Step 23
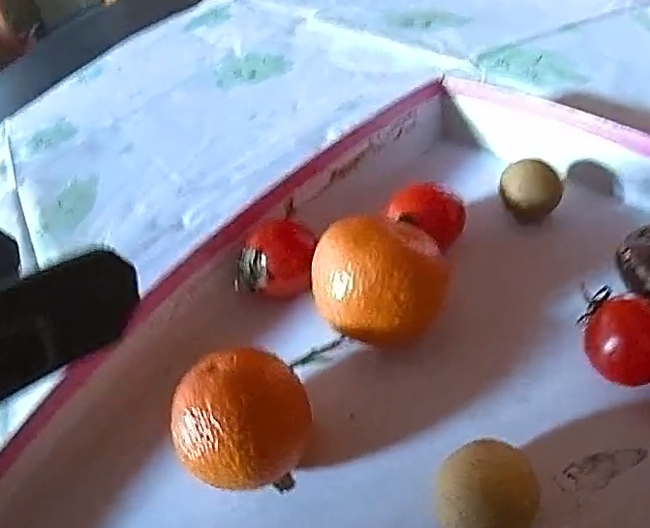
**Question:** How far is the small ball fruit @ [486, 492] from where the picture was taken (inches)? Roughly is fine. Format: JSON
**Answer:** {"value_in": 5}

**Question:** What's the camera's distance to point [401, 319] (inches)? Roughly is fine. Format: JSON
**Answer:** {"value_in": 6}

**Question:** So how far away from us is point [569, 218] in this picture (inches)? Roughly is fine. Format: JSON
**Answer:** {"value_in": 8}

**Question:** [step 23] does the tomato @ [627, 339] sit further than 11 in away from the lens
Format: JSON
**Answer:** {"value": false}

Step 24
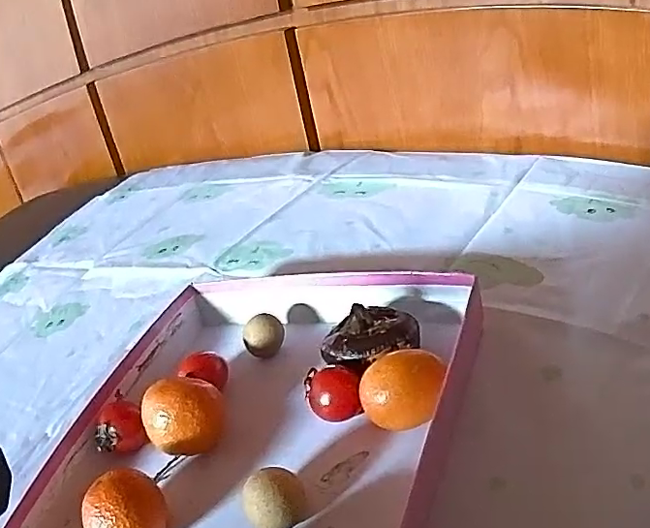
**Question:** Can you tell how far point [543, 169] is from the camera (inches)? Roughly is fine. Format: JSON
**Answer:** {"value_in": 19}

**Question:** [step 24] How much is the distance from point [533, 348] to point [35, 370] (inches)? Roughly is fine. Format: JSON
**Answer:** {"value_in": 14}

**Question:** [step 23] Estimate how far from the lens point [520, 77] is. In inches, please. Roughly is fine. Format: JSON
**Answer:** {"value_in": 12}

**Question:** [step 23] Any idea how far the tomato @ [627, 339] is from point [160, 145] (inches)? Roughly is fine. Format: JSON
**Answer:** {"value_in": 11}

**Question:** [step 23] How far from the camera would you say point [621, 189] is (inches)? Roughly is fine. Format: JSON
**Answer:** {"value_in": 8}

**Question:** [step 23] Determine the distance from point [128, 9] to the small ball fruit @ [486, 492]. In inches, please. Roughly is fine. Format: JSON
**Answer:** {"value_in": 30}

